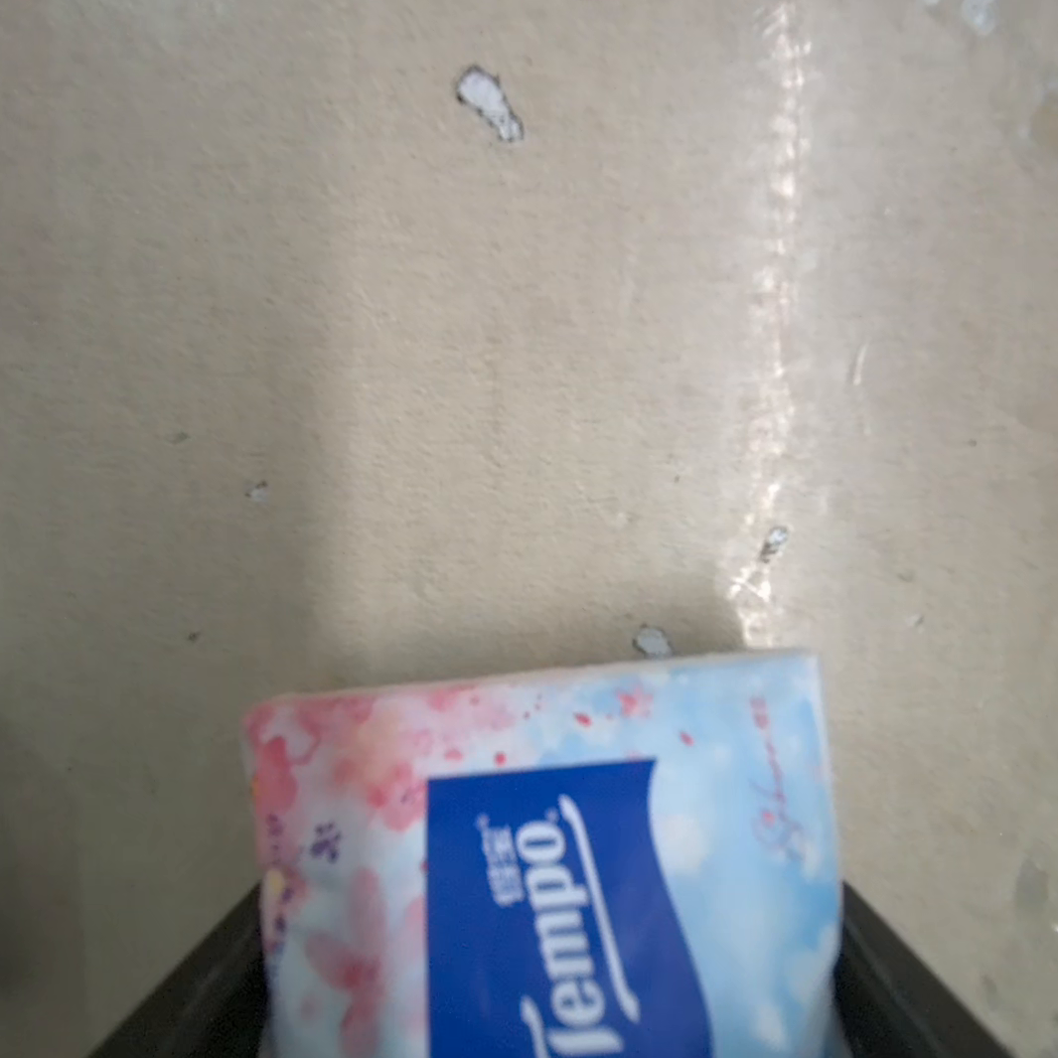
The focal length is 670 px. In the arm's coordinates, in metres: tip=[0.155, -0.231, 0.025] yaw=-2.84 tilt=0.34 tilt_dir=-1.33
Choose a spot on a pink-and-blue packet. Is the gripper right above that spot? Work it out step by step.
Pink-and-blue packet: pixel (530, 886)
Spot straight below the gripper: (558, 910)
Offset right in the picture ~ -0.003 m
Offset up in the picture ~ 0.020 m
Picture right, in the arm's axes = (cos(yaw), sin(yaw)) = (cos(-2.84), sin(-2.84)) = (-0.955, -0.297)
Picture up, in the arm's axes = (-sin(yaw), cos(yaw)) = (0.297, -0.955)
Move = offset right * picture right + offset up * picture up = -0.003 * (-0.955, -0.297) + 0.020 * (0.297, -0.955) = (0.009, -0.018) m
Target = tip + move = (0.155, -0.231) + (0.009, -0.018) = (0.164, -0.249) m
Length of the move = sqrt(0.009**2 + (-0.018)**2) = 0.02012 m
Lined up (within 0.02 m)? 0.02012 >= 0.02, so no
